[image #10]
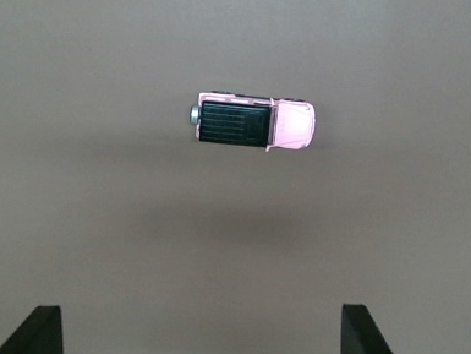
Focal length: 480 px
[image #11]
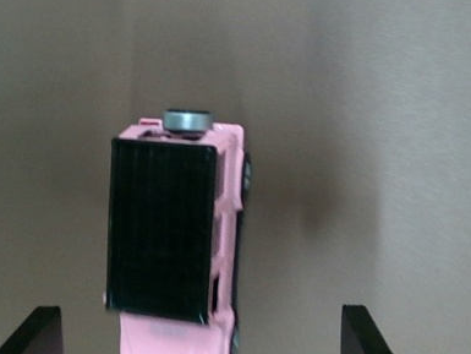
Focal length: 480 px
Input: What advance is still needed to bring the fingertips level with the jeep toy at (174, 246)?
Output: Roughly 19mm
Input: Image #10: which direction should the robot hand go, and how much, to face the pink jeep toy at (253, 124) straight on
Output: Right: 31mm, up: 45mm
